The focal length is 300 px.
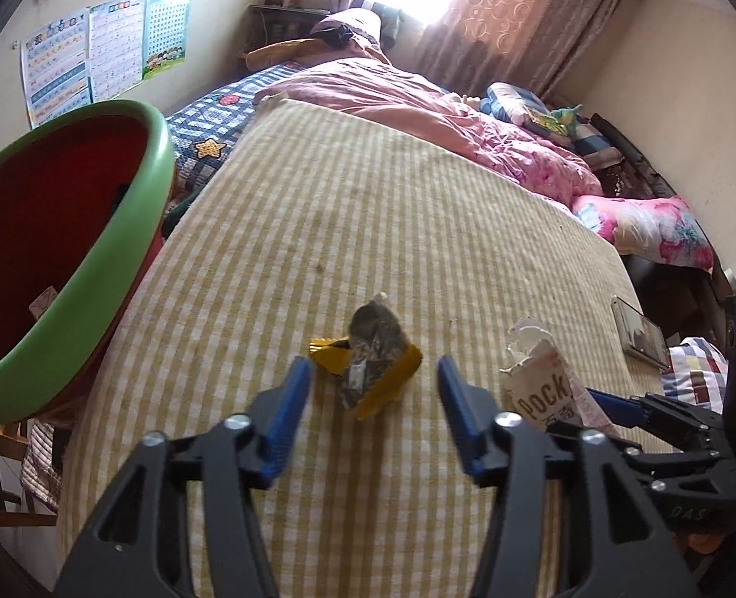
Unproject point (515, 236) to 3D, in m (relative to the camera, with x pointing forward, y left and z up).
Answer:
(0.268, -0.145, 0.061)

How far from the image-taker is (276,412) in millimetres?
84

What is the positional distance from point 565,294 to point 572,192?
1128 mm

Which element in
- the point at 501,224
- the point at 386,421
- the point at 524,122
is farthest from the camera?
the point at 524,122

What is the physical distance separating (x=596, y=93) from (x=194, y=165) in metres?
2.940

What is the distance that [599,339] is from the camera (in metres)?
0.232

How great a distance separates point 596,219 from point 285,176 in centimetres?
111.9

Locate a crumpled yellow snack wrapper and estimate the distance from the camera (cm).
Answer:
(372, 366), 12.1 cm

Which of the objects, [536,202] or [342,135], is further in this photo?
[536,202]

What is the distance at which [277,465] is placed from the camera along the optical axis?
0.071 metres

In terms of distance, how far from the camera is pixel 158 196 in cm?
11.6

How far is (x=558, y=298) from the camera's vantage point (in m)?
0.242

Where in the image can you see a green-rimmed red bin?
(83,254)

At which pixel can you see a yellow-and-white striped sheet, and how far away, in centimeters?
(377, 214), 21.7 centimeters

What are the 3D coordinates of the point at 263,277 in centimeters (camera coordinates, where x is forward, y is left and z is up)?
(16.1, 5.8, 1.2)

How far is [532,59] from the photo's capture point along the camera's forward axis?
165.5cm

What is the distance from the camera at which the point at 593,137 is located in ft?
4.326

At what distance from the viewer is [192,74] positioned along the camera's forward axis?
138.7 centimetres

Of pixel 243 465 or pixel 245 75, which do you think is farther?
pixel 245 75

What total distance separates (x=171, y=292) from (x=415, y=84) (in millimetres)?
1243
